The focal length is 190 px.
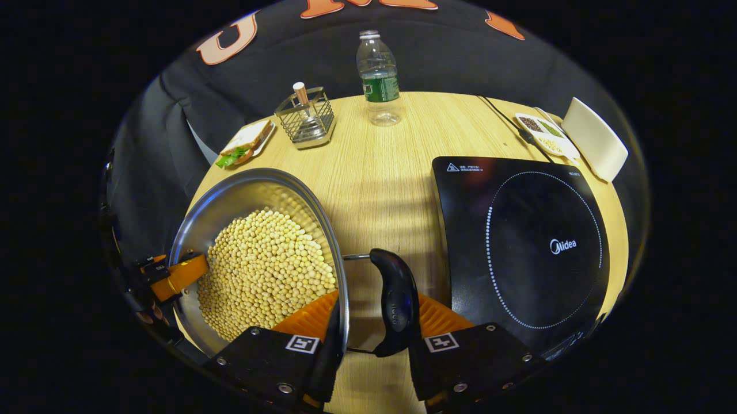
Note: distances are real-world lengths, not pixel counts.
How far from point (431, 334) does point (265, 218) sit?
0.750 ft

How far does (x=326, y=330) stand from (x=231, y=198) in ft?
0.706

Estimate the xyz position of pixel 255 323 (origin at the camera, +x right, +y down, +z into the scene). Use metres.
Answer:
(-0.126, 0.141, 0.137)

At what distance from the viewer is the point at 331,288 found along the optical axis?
0.506 ft

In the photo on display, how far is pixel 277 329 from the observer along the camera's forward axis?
7.0 cm

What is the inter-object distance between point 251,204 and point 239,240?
56 millimetres

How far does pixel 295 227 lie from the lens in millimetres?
204

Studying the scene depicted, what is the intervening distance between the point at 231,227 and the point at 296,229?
112 millimetres

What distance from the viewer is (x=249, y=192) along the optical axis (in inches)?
7.55

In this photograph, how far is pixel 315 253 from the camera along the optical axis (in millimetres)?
182

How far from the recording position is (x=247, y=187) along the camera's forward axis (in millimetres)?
184

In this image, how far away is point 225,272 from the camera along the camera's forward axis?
0.572ft

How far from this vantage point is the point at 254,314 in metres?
0.146

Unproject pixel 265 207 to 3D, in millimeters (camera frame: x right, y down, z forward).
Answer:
(-135, -5, 213)

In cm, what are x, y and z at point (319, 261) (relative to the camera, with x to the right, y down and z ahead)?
(-5.1, 5.7, 17.6)

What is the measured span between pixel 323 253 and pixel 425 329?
0.427 ft

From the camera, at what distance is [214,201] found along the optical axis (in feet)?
0.589
